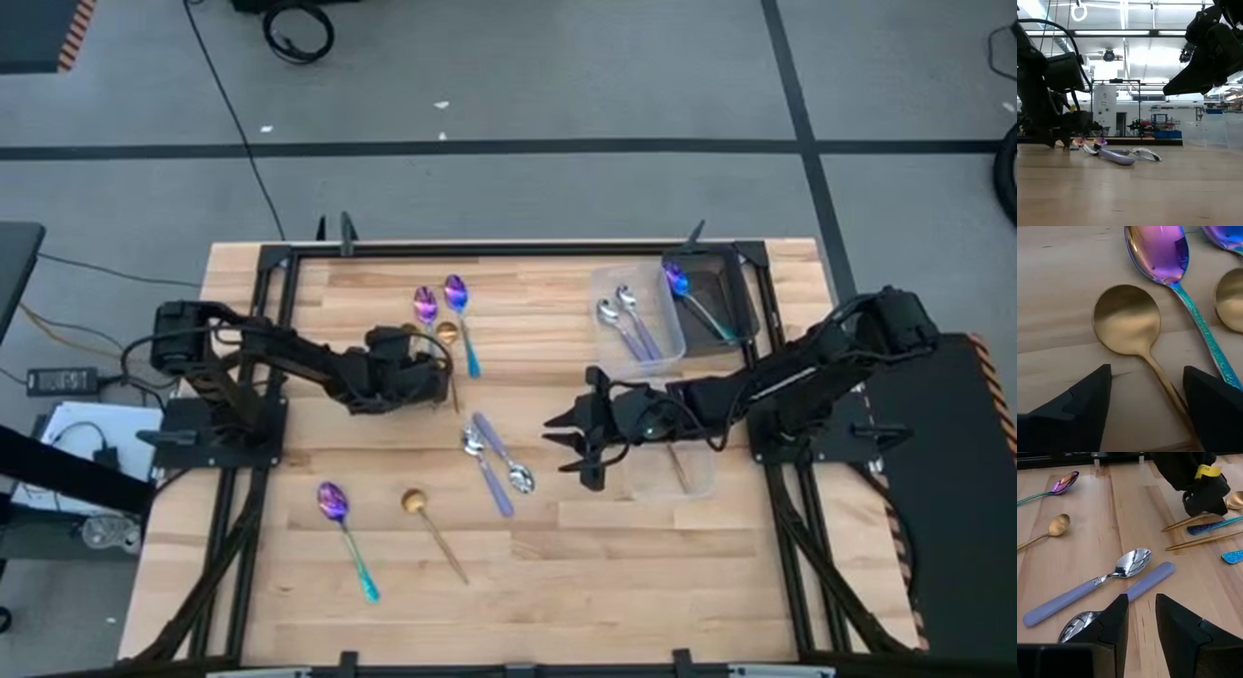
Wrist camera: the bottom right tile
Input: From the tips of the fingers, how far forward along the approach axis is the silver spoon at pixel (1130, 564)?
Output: 14.1cm
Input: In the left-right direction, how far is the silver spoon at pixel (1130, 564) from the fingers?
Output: Left: 0.5cm
